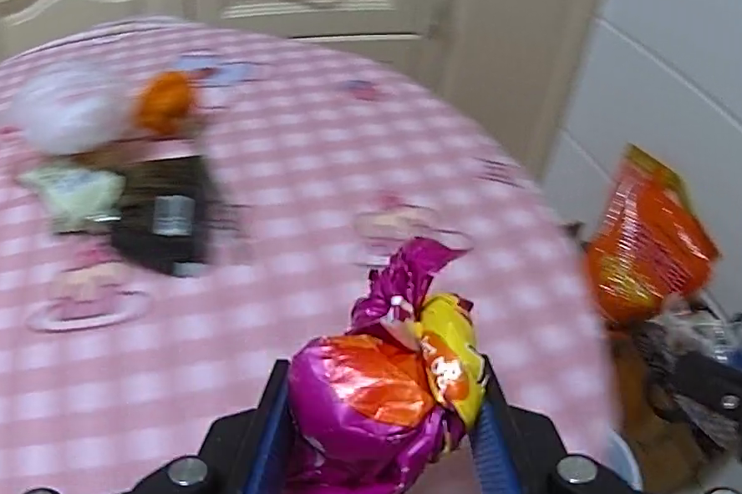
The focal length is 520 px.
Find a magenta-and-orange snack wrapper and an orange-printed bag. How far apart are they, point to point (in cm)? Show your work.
Magenta-and-orange snack wrapper: pixel (389, 395), depth ≈ 9.9 cm
Orange-printed bag: pixel (649, 252), depth ≈ 87.8 cm
Gap across the image ≈ 51.1 cm
Depth gap = 87.8 - 9.9 = 77.9 cm
Distance = sqrt(gap across the image^2 + depth gap^2) = sqrt(51.1^2 + 77.9^2) = 93.2 cm
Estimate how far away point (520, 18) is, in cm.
93.1
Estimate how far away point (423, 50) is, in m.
0.926
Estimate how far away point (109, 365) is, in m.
0.183
